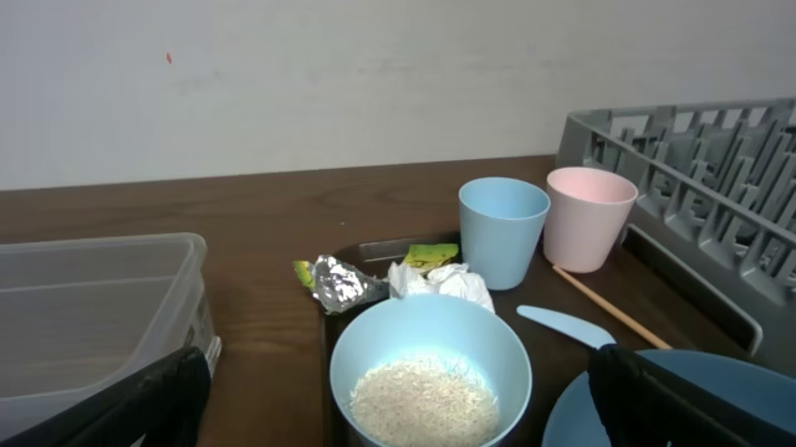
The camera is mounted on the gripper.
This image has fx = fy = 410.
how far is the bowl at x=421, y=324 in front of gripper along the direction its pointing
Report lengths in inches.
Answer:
roughly 6.1 inches
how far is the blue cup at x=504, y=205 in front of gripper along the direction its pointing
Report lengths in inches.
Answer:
roughly 10.5 inches
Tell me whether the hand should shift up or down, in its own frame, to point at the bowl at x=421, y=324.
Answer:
down
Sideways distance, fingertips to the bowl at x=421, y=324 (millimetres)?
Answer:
right by 15 millimetres
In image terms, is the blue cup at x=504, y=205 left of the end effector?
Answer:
no
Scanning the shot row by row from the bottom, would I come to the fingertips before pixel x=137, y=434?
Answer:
no
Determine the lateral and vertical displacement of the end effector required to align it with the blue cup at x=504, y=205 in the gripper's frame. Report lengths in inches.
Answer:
right by 3.7 inches, then down by 2.9 inches
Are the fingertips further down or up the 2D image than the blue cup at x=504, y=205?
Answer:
down
